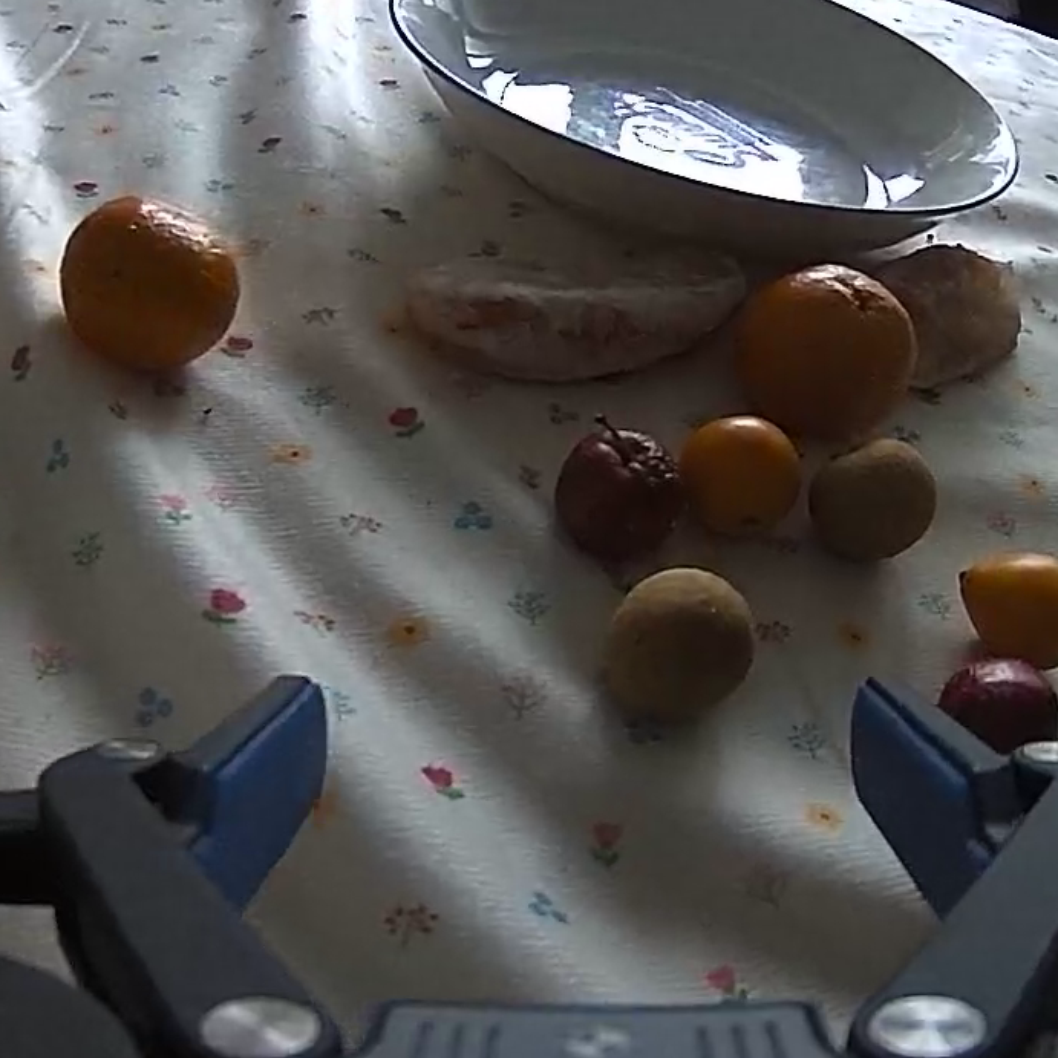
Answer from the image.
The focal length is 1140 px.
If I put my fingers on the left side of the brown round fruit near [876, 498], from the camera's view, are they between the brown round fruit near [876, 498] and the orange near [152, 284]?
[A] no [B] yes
B

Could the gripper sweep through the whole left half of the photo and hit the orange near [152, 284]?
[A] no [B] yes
B

